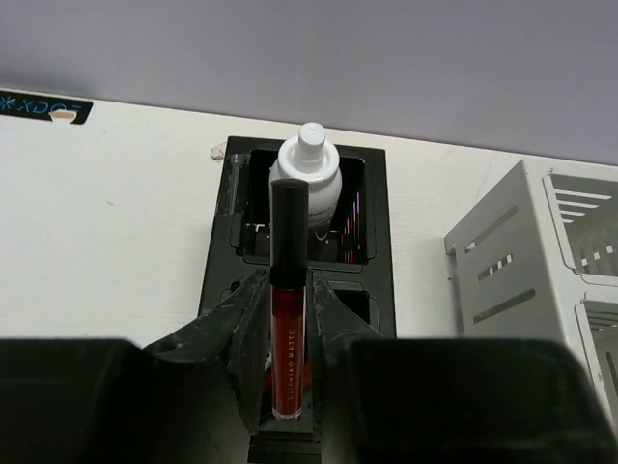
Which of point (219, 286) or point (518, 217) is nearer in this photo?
point (219, 286)

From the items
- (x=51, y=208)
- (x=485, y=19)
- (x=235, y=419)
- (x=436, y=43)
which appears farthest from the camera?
(x=51, y=208)

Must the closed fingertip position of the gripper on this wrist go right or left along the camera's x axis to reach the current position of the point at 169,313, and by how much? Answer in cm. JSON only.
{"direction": "left", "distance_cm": 10.8}

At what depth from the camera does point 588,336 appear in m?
0.208

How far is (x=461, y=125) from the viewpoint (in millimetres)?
410

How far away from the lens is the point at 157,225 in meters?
0.360

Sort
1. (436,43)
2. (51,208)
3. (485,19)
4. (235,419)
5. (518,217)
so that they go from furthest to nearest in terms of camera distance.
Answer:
(51,208) > (436,43) > (485,19) > (518,217) > (235,419)

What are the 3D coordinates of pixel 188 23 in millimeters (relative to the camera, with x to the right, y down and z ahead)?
(-101, -189, 336)

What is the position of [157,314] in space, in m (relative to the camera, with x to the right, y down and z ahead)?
(-0.123, 0.067, 0.323)

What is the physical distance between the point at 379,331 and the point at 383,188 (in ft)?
0.302

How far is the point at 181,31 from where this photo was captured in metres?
0.343

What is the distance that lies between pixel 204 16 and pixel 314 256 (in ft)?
0.769

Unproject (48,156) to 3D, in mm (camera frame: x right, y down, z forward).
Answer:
(-259, -82, 385)

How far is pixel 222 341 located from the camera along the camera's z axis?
0.078m

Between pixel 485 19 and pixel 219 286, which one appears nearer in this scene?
pixel 219 286

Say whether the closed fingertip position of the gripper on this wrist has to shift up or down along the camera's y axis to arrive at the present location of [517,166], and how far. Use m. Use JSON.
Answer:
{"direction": "up", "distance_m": 0.066}

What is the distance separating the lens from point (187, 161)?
39.6 cm

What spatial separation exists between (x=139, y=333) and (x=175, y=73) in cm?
25.7

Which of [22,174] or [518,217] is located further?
[22,174]

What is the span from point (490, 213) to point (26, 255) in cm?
40.0

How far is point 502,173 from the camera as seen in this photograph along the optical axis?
0.423 metres

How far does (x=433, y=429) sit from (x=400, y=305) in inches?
12.92

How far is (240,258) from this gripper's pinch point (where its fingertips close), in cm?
7.1

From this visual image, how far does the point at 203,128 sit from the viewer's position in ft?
1.370

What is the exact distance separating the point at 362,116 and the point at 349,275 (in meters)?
0.253

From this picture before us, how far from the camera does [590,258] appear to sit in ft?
1.021

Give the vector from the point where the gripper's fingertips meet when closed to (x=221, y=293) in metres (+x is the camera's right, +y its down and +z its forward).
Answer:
(-0.038, 0.014, 0.054)
